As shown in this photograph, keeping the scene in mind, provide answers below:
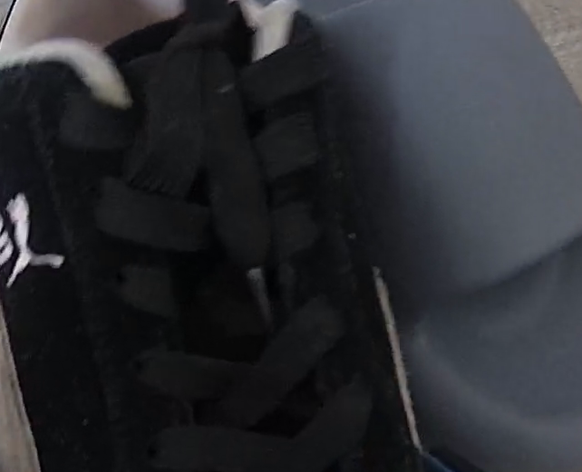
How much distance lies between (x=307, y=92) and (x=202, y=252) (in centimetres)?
3.7

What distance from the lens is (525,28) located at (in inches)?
7.49

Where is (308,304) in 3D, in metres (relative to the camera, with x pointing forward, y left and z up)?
(0.124, -0.003, -0.013)

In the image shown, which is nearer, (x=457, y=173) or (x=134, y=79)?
(x=134, y=79)

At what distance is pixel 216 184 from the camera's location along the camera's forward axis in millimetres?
121

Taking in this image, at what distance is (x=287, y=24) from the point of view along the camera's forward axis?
132 mm

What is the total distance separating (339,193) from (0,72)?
0.077 metres

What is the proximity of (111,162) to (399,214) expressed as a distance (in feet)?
0.242

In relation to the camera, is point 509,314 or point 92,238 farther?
point 509,314

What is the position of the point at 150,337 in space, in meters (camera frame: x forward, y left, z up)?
(0.124, 0.026, -0.019)

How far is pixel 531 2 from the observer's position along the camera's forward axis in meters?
0.338

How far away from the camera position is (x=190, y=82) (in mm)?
121

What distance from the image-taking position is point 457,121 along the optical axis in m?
0.166

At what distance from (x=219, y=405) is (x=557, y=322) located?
0.106 meters

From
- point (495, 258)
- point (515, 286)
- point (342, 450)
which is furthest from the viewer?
point (515, 286)

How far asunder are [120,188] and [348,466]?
0.065 metres

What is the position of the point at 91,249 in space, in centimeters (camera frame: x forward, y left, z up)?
(12.5, 3.8, -0.2)

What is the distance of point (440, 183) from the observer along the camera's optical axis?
0.533 ft

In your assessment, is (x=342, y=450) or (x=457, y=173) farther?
(x=457, y=173)

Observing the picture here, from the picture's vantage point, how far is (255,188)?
0.404 feet

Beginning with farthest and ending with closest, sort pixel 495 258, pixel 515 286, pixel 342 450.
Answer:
pixel 515 286, pixel 495 258, pixel 342 450

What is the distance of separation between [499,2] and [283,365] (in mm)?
131

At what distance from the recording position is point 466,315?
17.0cm
